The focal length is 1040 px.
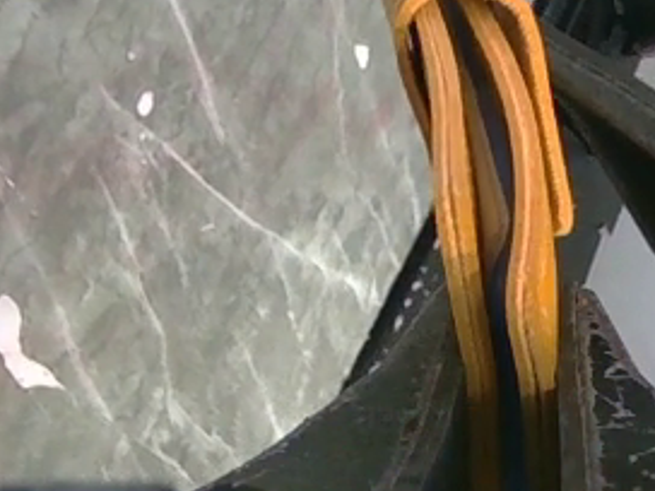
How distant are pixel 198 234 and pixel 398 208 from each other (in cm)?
10.4

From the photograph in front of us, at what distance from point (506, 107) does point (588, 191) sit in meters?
0.443

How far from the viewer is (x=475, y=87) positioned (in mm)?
124

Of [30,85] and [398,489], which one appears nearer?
[398,489]

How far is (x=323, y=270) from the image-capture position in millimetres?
409

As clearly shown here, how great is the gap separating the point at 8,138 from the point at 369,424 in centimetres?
24.3

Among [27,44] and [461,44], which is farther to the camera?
[27,44]

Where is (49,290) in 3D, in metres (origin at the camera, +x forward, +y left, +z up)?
(0.326, 0.077, -0.012)

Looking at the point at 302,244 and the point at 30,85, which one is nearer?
the point at 30,85

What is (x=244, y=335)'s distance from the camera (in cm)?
38.0

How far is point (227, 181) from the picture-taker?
0.374m

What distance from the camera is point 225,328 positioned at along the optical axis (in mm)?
374

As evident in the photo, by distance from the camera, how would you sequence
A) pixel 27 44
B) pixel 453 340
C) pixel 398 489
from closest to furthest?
pixel 398 489
pixel 453 340
pixel 27 44

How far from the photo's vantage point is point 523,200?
0.375 ft

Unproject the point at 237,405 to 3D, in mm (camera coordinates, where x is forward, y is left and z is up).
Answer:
(378, 29, -55)

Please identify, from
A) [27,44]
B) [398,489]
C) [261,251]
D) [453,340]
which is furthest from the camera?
[261,251]

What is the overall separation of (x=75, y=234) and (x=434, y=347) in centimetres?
23.4

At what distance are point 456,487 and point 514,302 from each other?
0.121 ft

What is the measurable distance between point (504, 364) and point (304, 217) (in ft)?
0.961

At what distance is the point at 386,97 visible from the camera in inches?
17.13

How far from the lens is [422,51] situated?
125 millimetres

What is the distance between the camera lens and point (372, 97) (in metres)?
0.428

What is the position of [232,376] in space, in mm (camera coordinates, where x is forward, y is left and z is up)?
(377, 30, -45)
